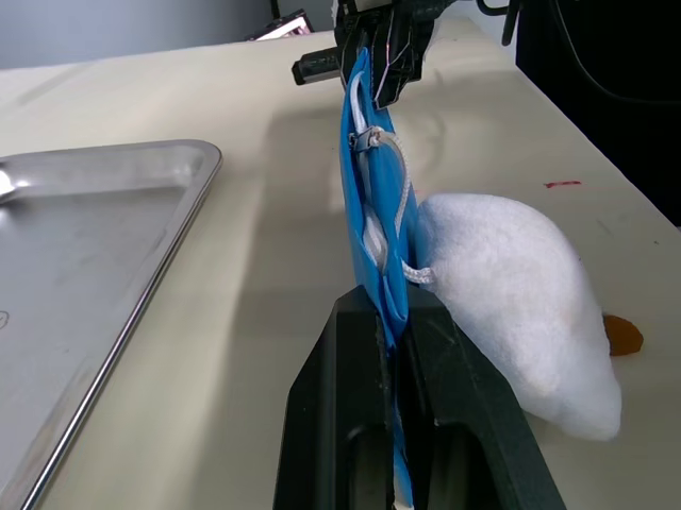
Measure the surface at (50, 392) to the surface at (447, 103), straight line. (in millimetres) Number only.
331
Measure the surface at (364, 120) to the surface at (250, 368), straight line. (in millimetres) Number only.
106
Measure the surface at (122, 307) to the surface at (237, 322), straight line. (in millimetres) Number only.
48
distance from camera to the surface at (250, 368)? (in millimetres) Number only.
166
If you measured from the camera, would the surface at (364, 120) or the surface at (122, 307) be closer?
surface at (364, 120)
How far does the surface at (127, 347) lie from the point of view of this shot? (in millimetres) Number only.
184
